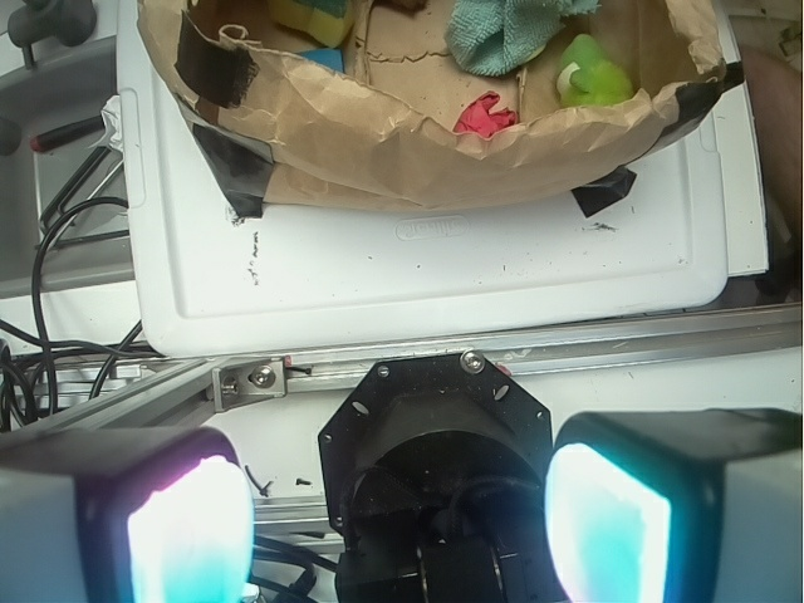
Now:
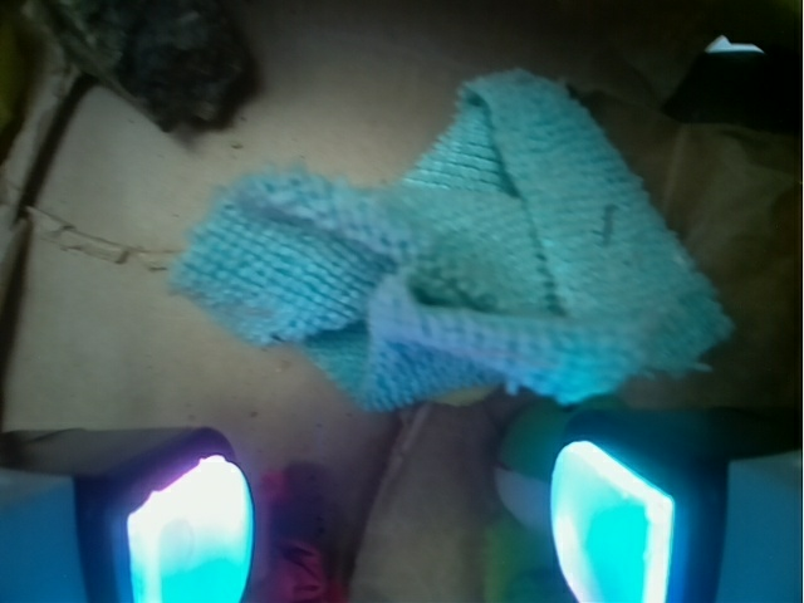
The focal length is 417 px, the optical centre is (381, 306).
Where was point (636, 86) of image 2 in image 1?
out of view
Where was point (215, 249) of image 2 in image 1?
[495, 56]
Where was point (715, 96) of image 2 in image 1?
out of view
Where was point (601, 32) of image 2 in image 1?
out of view
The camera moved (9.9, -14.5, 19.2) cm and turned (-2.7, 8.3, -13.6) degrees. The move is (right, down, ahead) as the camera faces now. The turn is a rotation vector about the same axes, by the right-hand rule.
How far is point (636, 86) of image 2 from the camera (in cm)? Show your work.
In image 1: out of view, so can't triangulate
Depth by eye ≈ 9.7 cm
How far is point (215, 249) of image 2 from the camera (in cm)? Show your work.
In image 1: (495, 56)
Lens distortion: too large to triangulate
Depth by eye ≈ 6.7 cm
